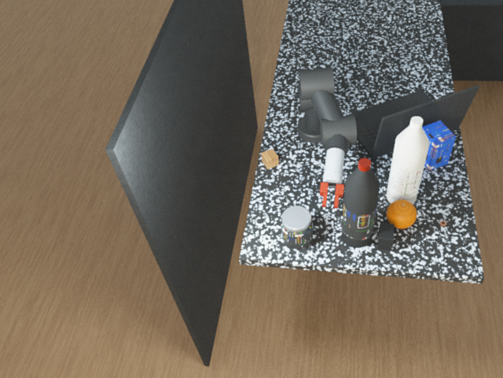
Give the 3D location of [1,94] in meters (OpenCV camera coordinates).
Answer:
(-1.780, -0.668, 3.552)

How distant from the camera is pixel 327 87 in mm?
1494

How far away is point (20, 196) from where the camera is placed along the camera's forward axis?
9.518ft

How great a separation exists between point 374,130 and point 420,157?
15.18 inches

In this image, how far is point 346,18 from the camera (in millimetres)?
2170

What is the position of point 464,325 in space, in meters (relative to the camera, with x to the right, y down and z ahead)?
(0.917, 0.588, 2.155)

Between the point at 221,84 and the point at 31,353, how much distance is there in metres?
1.48

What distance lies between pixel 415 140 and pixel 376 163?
31.7 cm

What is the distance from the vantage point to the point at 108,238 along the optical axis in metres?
2.65

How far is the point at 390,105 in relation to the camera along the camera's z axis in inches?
69.77

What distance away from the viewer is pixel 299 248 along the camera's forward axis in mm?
1432

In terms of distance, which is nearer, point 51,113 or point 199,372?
point 199,372

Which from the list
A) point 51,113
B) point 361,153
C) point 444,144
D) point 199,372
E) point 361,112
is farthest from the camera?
point 51,113

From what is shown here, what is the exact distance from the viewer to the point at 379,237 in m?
1.38

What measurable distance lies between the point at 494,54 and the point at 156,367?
2.58 metres

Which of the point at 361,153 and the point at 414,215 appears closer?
the point at 414,215

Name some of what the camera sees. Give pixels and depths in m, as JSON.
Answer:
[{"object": "bottle", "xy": [408, 162], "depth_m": 1.353}, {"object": "laptop", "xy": [398, 121], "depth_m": 1.499}]

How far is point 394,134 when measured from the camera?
155.2cm
